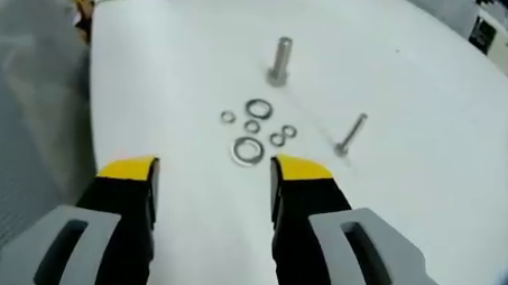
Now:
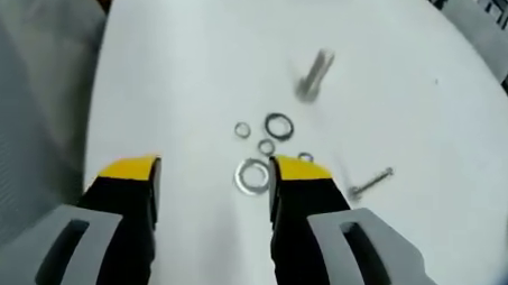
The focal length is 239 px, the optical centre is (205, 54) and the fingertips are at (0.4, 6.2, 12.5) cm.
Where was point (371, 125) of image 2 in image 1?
[341, 92]
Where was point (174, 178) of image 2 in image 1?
[172, 174]
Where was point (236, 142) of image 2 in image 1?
[224, 127]
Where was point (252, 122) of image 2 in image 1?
[235, 109]
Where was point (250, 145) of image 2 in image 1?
[237, 127]
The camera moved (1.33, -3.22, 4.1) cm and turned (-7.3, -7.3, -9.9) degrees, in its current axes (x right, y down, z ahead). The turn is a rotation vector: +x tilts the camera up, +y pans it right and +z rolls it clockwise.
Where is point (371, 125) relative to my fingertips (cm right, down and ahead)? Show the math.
Same point in image 1: (341, 92)
Lens distortion: too large to triangulate
Estimated depth ≈ 23.8 cm
Right of the camera ≈ 20.9 cm
Down from the camera ≈ 8.9 cm
Offset = (right, down, depth) - fingertips = (20.9, 8.9, 23.8) - (0.4, 6.2, 12.5) = (20.5, 2.7, 11.3) cm
Would closing now pinch that exact spot? no
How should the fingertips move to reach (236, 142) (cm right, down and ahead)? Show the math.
Same point in image 1: (224, 127)
Lens distortion: small
Corrected for the turn = (224, 127) rotated by (7.3, 7.3, 9.9) degrees = (244, 100)
Parallax in y = 100 - 142 = -42 px
Pixels from centre = 100 - 54 = 46 px
Depth = (focal length · move down - pixels from centre · move ahead) / parallax = (239 · (-3.22) - 46 · 4.1) / (-42) = (-769.58 - 188.6) / (-42) = -958.18 / (-42) = 22.8 cm
Right of the camera ≈ 3.1 cm
Down from the camera ≈ 8.9 cm
Offset = (right, down, depth) - fingertips = (3.1, 8.9, 22.8) - (0.4, 6.2, 12.5) = (2.7, 2.7, 10.3) cm
Would closing now pinch that exact spot? no
